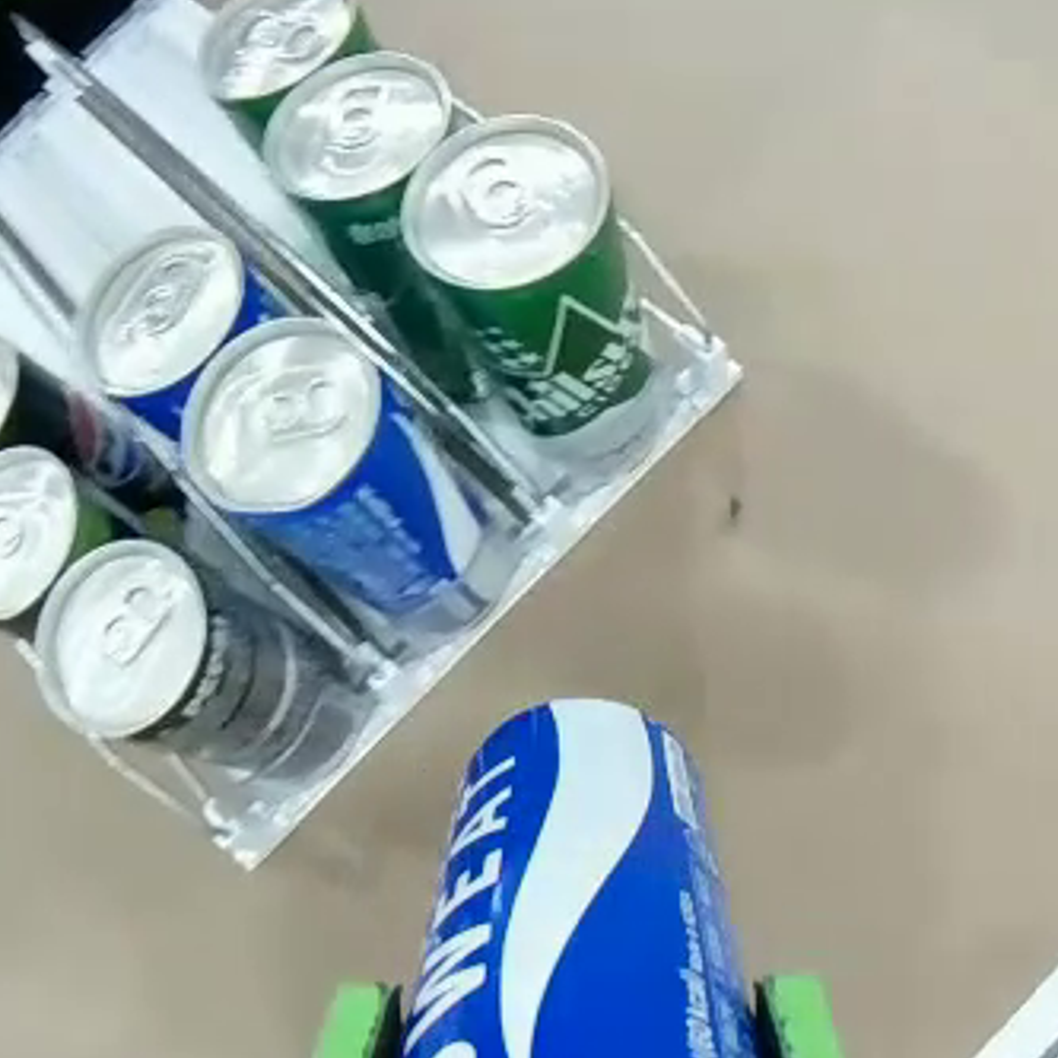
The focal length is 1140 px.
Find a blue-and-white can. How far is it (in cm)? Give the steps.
Position in the image: (306, 449)
Endpoints: (285, 548), (411, 422)
Size in the image = √((411 - 285)² + (548 - 422)²) = 178 px
Physical size ≈ 4.5 cm
Distance from the camera = focal length × physical size / size in the image = 1140 × 4.5 / 178 = 28.8 cm
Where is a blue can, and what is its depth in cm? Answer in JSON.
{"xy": [179, 290], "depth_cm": 28.1}
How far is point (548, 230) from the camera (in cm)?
26.7
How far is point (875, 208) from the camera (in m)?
0.401
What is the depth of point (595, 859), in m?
0.153
